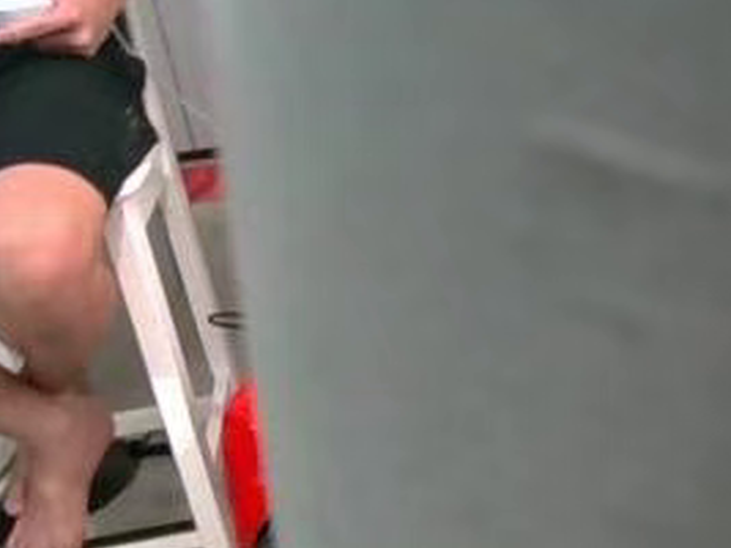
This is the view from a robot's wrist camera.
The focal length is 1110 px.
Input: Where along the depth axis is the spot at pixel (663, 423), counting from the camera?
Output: Estimated at 1.7 inches.
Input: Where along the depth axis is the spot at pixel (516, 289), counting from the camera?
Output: Estimated at 1.7 inches.
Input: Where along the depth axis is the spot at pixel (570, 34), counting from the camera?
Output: Estimated at 1.6 inches.
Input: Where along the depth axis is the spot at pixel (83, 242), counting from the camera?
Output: Estimated at 45.9 inches.
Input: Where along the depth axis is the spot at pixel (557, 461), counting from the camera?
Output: Estimated at 1.8 inches.
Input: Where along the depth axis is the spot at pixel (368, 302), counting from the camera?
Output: Estimated at 1.9 inches.
